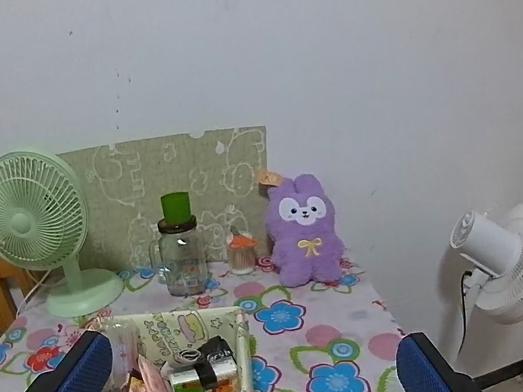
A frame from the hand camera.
Prompt: If the purple plush rabbit is struck on the side facing away from the white floor fan, which way does it get knocked from the camera's view, right or left?
(A) right (B) left
Response: (A) right

Prompt: Scanning sideways across the image, starting from which edge, left or right, would the white floor fan turn up sooner?
(A) left (B) right
Response: (B) right

